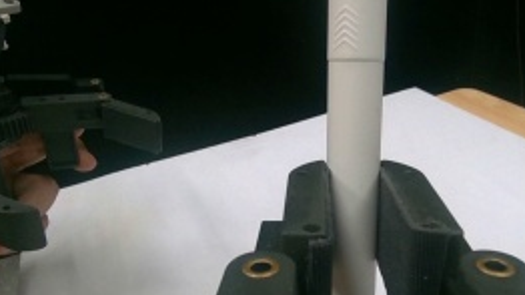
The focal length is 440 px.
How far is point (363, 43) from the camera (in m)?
0.087
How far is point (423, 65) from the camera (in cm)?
128.4
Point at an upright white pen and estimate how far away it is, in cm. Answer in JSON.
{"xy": [353, 171], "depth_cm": 9.1}
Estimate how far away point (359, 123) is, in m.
0.090
